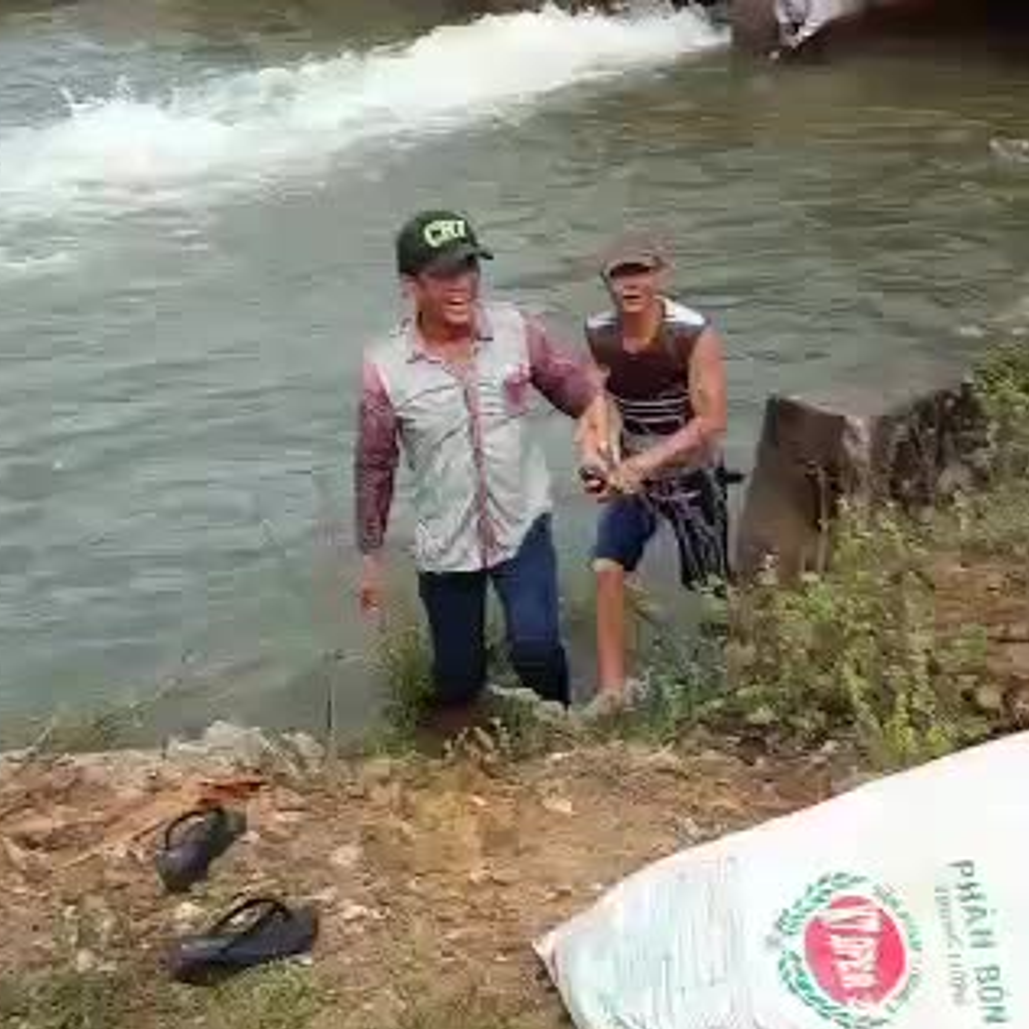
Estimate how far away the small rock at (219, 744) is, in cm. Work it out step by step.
Edge pixels: (164, 746), (275, 754)
Actual size: about 29.6 cm
Apparent size = sqrt((275 - 164)^2 + (754 - 746)^2) = 111 px
Focal length: about 1920 px
Distance = focal length * actual size / apparent size = 1920 * 29.6 / 111 = 512.0 cm
